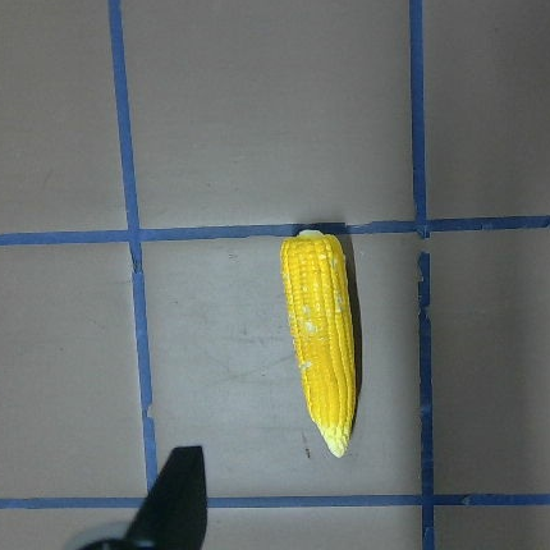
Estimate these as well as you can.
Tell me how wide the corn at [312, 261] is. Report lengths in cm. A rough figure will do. 5
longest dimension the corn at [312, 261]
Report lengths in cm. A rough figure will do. 19
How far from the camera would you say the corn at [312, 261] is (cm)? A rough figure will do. 45
